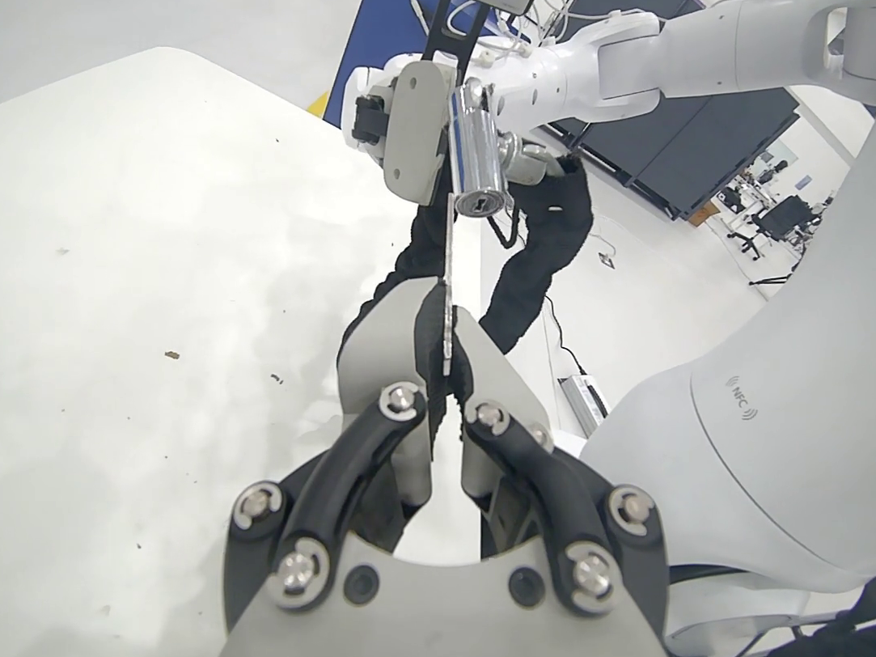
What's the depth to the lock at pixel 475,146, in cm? The lock at pixel 475,146 appears at a camera distance of 13 cm.
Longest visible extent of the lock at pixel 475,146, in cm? The true length of the lock at pixel 475,146, not its pixel size, is 5 cm.
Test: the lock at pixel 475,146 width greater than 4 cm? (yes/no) no
